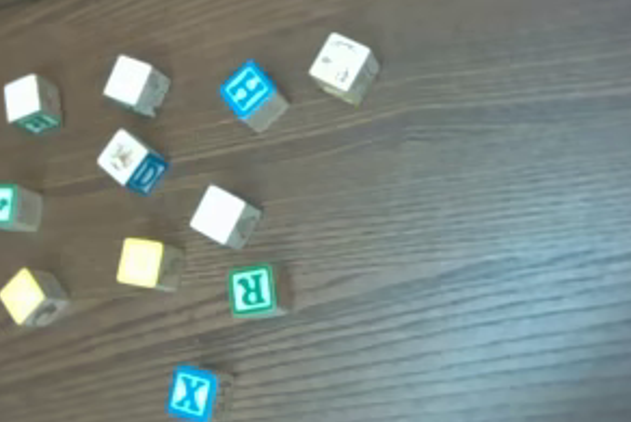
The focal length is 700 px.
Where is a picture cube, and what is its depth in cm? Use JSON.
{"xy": [227, 217], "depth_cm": 45.1}
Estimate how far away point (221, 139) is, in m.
0.495
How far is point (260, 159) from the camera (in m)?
0.483
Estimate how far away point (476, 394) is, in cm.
41.3
